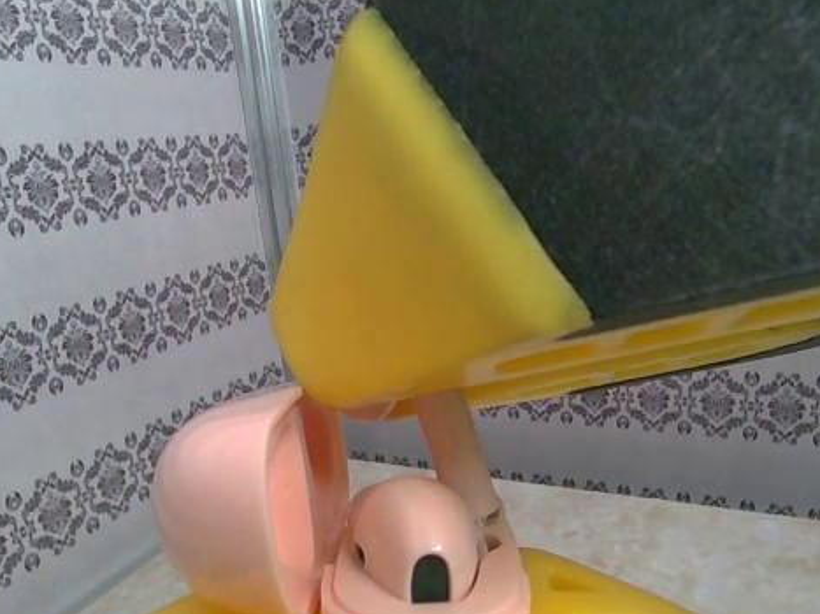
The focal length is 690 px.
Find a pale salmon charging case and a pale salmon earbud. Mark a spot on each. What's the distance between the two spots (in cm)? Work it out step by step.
Pale salmon charging case: pixel (250, 495), depth ≈ 6.3 cm
Pale salmon earbud: pixel (415, 532), depth ≈ 6.3 cm
Gap across the image ≈ 1.5 cm
Depth gap = 6.3 - 6.3 = 0.0 cm
Straight-line distance = sqrt(gap across the image^2 + depth gap^2) = sqrt(1.5^2 + 0.0^2) = 1.5 cm
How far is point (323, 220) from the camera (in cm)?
6.9
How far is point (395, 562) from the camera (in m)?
0.06
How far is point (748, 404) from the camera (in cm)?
64.9
